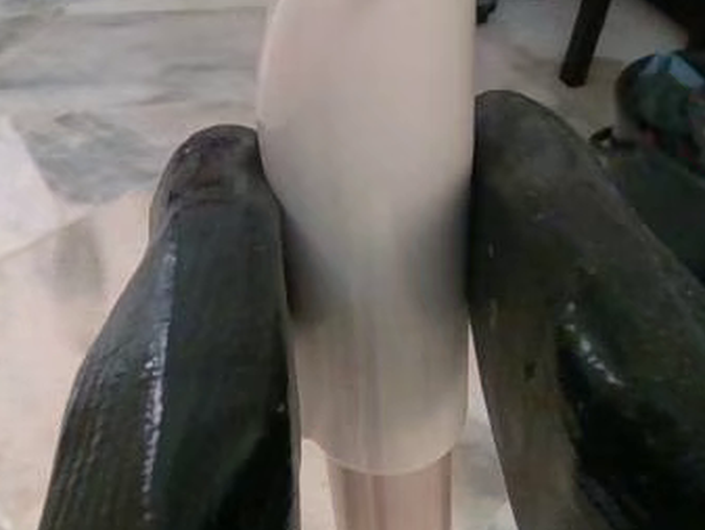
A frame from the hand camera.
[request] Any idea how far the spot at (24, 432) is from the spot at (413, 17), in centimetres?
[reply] 85.2 centimetres
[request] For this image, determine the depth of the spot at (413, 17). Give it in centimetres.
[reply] 7.2 centimetres
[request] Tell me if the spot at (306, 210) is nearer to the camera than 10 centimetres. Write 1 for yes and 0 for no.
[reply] 1
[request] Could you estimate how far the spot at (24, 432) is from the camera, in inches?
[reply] 32.8 inches
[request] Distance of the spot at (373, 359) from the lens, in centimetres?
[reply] 9.6 centimetres
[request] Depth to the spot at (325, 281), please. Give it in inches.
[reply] 3.5 inches
